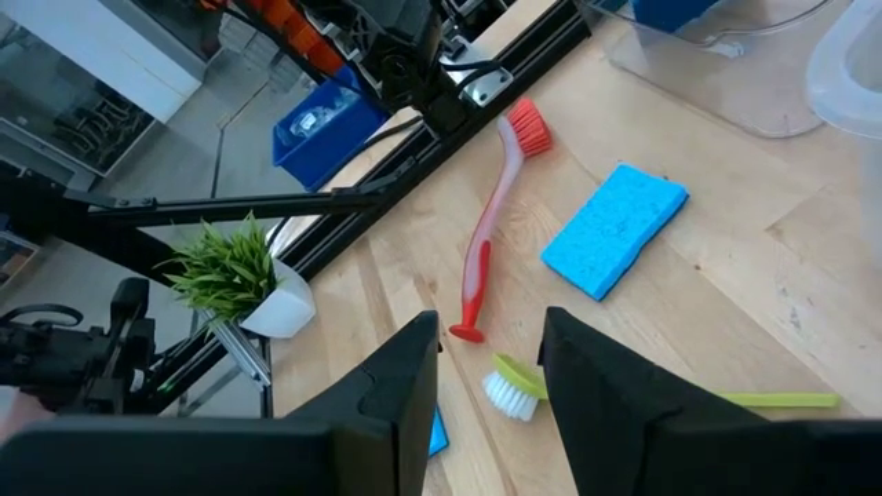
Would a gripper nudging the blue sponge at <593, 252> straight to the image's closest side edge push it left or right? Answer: Right
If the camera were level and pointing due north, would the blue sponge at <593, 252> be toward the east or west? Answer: East
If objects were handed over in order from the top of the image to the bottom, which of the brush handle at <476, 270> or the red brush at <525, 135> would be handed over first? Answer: The red brush
